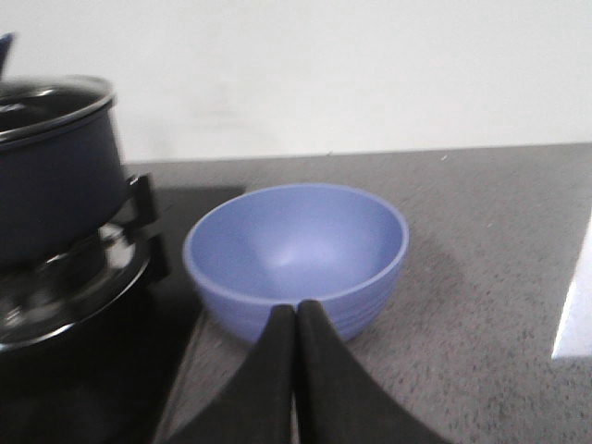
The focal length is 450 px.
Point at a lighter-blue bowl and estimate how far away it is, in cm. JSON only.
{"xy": [287, 244], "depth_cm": 38.0}
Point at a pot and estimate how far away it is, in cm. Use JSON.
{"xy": [62, 180], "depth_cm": 30.9}
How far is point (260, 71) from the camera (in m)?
0.575
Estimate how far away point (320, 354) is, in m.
0.086
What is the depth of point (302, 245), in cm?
37.9
